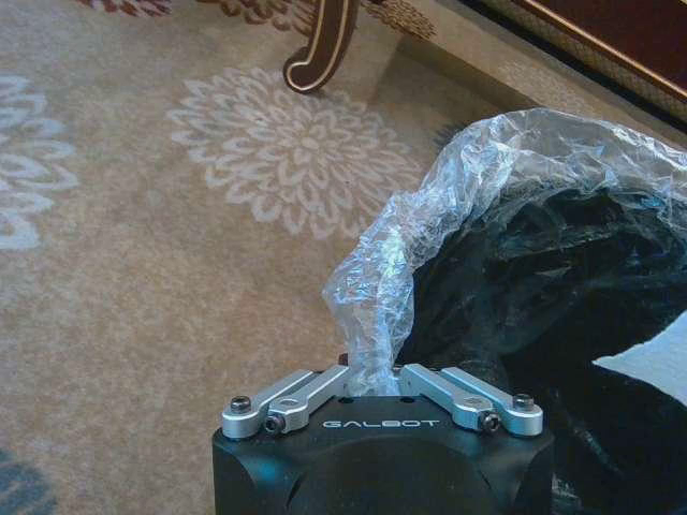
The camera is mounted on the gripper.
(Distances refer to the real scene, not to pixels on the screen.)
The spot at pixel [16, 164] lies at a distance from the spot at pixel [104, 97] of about 18.3 cm.
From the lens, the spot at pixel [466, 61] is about 132.4 cm away.
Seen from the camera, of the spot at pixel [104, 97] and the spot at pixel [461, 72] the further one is the spot at pixel [461, 72].
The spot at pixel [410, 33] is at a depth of 128.1 cm.
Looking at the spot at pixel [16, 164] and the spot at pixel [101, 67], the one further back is the spot at pixel [101, 67].
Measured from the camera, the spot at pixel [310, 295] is 55.5 cm away.
